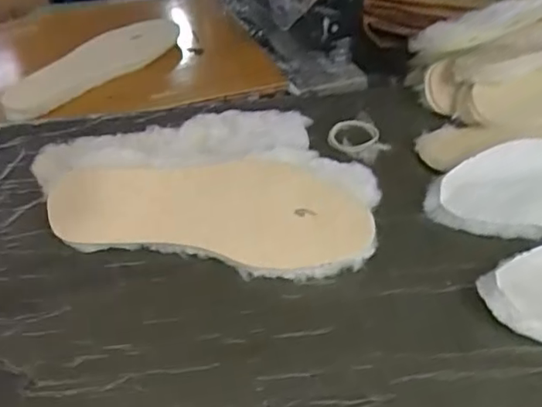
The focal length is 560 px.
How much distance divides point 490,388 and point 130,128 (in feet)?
1.339

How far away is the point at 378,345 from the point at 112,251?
231 mm

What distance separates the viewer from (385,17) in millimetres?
753

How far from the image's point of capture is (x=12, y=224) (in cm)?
48.9

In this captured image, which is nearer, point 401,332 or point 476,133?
point 401,332

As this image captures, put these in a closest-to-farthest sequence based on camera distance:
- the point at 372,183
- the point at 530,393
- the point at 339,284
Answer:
the point at 530,393 → the point at 339,284 → the point at 372,183

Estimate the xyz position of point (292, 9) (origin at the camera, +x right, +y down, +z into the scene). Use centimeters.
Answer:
(2.2, -24.3, 74.9)

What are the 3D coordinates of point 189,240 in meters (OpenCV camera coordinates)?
(-0.070, 0.031, 0.466)

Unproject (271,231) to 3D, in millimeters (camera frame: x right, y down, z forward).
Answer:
(-2, 25, 478)

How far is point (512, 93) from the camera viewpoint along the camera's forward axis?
625mm

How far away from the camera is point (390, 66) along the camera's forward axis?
79.2cm

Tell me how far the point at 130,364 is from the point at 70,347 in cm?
4.8

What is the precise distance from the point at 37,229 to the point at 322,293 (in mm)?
261

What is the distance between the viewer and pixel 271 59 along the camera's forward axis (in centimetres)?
79.3

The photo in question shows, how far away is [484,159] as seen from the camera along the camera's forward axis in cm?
56.2

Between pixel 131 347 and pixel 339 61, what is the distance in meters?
0.491

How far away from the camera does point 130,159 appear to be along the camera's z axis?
516mm

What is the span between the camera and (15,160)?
55.9cm

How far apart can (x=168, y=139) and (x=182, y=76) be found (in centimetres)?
19.7

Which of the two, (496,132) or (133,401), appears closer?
(133,401)

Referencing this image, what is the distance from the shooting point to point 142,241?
1.540ft

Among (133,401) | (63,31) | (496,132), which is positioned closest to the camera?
(133,401)

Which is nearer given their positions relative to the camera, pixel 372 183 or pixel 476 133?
pixel 372 183
